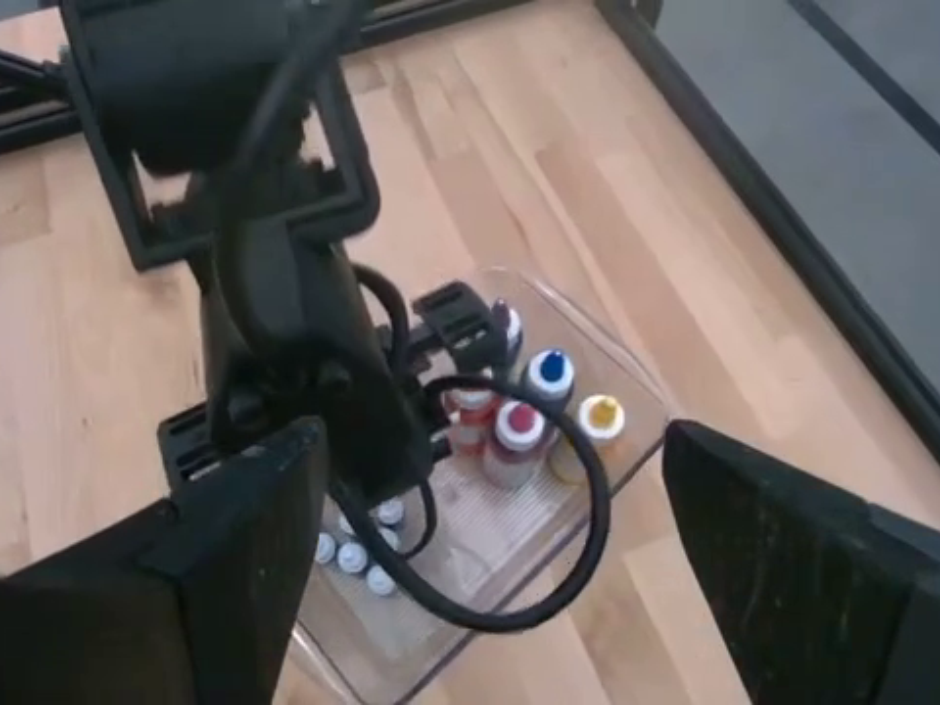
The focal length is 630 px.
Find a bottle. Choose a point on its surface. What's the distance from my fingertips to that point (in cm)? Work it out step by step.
Where the fingertips would meet: pixel (503, 455), depth ≈ 10.9 cm
Bottle: pixel (516, 443), depth ≈ 37.9 cm
Ahead = object depth - fingertip depth = 37.9 - 10.9 = 27.0 cm
Right of the fingertips ≈ 3.4 cm
Down from the fingertips ≈ 3.9 cm
Total distance = √(ahead² + right² + down²) = √(27.0² + 3.4² + 3.9²) = 27.5 cm
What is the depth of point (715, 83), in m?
1.741
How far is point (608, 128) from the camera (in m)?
0.581
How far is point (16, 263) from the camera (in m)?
0.533
